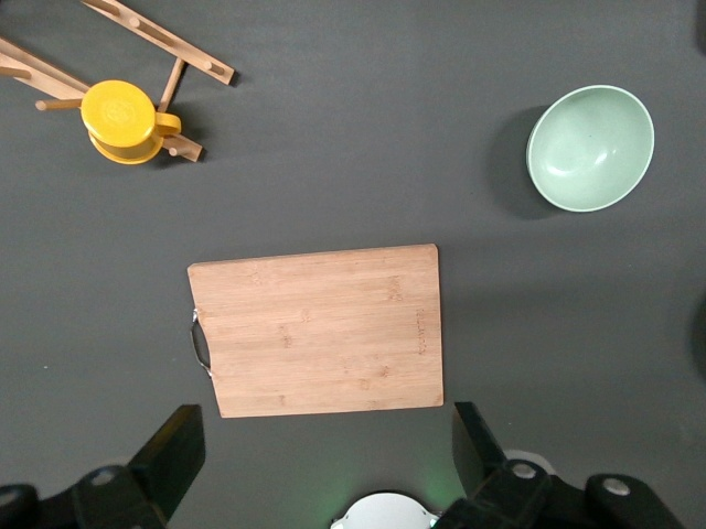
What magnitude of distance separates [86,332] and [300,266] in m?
0.337

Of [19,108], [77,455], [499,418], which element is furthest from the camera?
[77,455]

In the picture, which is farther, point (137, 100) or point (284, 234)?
point (284, 234)

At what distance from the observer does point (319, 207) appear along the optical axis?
0.550 m

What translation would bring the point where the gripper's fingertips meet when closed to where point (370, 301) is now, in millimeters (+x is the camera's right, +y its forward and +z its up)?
(28, 406, 19)

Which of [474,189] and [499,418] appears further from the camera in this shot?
[499,418]

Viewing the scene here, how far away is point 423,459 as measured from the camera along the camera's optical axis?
658mm

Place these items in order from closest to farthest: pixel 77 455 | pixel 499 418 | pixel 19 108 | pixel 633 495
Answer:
1. pixel 633 495
2. pixel 19 108
3. pixel 499 418
4. pixel 77 455

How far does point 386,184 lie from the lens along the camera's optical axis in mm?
538

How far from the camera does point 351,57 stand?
1.628ft

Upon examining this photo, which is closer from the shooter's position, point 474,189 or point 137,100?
point 137,100

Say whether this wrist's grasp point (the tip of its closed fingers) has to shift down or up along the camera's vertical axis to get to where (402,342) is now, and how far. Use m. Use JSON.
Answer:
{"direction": "down", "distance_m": 0.038}

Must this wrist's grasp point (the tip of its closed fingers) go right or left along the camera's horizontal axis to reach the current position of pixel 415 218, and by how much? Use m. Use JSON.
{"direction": "right", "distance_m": 0.086}

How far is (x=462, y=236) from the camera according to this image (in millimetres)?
554

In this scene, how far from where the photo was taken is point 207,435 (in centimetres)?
66.1

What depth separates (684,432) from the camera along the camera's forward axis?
2.058 feet

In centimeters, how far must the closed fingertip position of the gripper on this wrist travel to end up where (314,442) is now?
53.6

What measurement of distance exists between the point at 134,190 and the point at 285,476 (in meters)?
0.484

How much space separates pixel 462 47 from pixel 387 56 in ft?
0.284

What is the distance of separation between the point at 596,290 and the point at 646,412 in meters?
0.216

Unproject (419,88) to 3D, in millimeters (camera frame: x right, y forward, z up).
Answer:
(75, 503, 213)

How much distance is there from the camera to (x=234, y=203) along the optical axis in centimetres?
55.2

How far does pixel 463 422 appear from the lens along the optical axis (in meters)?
0.133

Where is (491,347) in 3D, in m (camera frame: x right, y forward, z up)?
(0.189, 0.599, -0.110)

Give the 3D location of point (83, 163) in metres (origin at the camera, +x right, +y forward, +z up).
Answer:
(-0.350, 0.544, 0.136)

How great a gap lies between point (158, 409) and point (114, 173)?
1.160 ft

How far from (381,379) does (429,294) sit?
144 millimetres
